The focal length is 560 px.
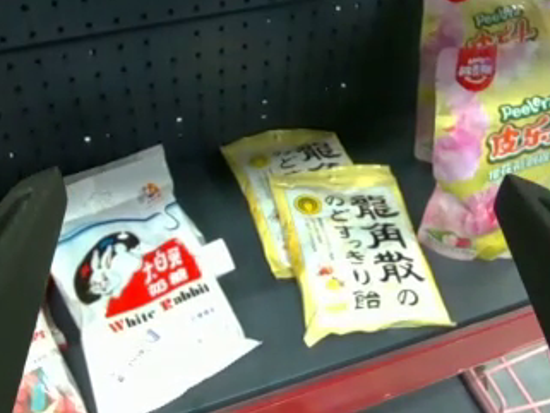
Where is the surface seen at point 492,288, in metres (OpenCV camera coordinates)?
(0.203, 0.078, 0.538)

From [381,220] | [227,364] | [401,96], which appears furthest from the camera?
[401,96]

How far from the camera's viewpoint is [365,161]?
0.633m

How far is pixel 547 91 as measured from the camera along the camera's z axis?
47.5 cm

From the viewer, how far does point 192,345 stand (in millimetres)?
451

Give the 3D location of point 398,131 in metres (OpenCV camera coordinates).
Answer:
(0.143, -0.088, 0.670)

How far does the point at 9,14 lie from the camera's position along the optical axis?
1.487ft

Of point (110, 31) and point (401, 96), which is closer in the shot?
point (110, 31)

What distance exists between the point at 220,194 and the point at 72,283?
0.625ft

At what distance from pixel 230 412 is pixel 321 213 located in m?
0.204

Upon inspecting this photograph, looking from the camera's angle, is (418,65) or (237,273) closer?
(237,273)

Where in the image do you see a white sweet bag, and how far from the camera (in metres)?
(141, 293), 0.459 metres

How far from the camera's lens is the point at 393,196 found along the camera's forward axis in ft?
1.905

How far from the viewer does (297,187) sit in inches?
22.39

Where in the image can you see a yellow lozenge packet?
(355, 251)

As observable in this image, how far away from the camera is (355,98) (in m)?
0.660

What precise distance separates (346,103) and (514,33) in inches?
7.29

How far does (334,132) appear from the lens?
2.168 ft

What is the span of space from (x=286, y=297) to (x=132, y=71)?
0.845 feet
